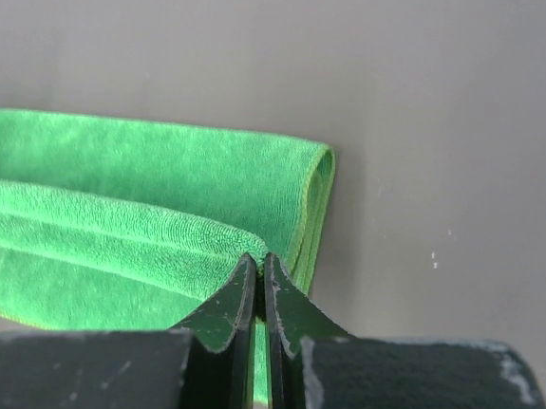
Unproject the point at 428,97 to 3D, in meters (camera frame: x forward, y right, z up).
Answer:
(0.211, 0.088, 0.061)

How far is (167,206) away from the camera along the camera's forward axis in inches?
9.53

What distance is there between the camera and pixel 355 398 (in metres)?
0.030

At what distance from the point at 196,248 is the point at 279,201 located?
65 millimetres

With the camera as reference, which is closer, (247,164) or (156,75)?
(247,164)

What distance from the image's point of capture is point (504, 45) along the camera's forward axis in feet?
0.670

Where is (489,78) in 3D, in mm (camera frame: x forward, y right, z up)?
(203, 118, 69)

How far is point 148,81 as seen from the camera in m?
0.274

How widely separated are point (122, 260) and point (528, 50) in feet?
0.788

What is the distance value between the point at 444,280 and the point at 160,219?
0.480 ft

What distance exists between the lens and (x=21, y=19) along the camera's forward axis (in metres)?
0.332

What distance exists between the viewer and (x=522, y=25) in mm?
203

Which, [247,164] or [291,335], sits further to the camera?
[247,164]

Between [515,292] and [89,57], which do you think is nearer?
[515,292]

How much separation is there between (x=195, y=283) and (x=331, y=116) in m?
0.128

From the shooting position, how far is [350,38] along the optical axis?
0.232 m

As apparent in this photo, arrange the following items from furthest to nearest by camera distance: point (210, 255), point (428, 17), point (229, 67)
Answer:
point (229, 67), point (428, 17), point (210, 255)

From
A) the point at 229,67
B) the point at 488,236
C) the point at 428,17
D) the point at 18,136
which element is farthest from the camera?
the point at 18,136

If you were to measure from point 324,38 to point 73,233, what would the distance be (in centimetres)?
18.9

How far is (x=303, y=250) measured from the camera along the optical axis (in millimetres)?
208

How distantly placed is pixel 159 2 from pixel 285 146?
16.6 centimetres

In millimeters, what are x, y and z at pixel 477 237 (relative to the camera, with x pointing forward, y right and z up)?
(191, 106, -17)

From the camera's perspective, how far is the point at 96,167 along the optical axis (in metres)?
0.267
